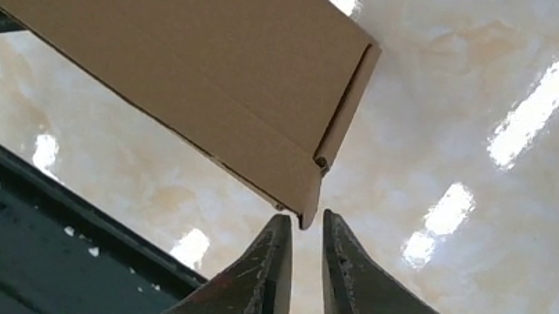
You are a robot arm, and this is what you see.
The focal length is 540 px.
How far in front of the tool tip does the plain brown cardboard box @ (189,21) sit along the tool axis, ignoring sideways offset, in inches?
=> 2.1
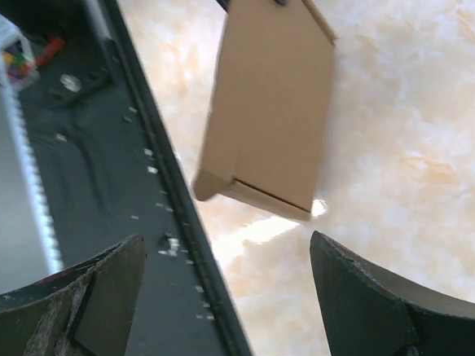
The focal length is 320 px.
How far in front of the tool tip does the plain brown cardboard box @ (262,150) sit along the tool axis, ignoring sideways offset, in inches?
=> 2.0
